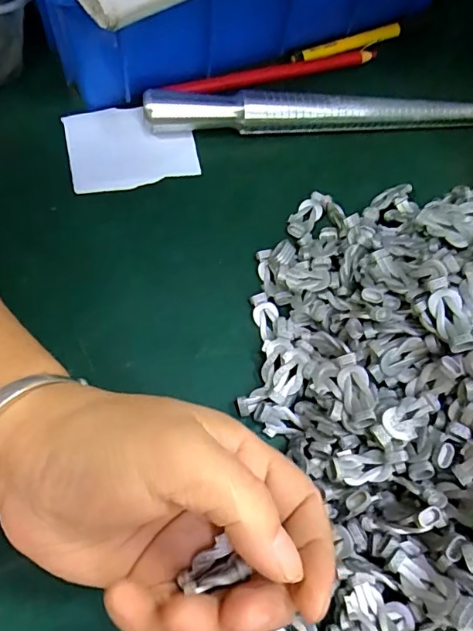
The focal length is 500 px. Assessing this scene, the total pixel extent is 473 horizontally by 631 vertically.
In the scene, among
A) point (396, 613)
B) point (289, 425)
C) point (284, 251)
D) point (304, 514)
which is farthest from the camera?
point (284, 251)

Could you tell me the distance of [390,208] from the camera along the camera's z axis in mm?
297

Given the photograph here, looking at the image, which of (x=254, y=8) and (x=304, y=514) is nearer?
(x=304, y=514)

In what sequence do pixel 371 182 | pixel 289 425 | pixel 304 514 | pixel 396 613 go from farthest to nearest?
1. pixel 371 182
2. pixel 289 425
3. pixel 396 613
4. pixel 304 514

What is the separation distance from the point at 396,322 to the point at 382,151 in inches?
5.37

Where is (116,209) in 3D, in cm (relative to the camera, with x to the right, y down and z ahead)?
(-7.0, -6.1, 29.2)

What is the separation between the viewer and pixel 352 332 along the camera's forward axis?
23.8 cm

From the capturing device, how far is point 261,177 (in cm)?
30.4

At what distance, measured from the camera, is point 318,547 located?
0.171 metres

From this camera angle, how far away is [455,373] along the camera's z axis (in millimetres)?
214

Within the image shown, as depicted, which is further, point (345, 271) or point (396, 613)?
point (345, 271)

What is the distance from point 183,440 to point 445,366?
0.123 m

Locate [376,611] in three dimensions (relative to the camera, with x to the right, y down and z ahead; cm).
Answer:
(5.7, 12.0, 20.5)

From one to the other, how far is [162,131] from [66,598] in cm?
24.8

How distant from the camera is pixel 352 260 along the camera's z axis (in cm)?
25.8

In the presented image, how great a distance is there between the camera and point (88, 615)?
0.207 meters

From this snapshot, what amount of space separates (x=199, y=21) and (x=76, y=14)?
0.068m

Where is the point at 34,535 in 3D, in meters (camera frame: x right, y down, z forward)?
(-0.068, 0.073, 0.168)

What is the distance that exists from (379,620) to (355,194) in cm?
21.8

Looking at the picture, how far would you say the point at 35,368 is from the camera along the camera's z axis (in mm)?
182

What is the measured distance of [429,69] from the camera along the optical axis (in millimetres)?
355

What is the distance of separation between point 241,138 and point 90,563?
245 millimetres

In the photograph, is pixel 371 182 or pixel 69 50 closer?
pixel 69 50
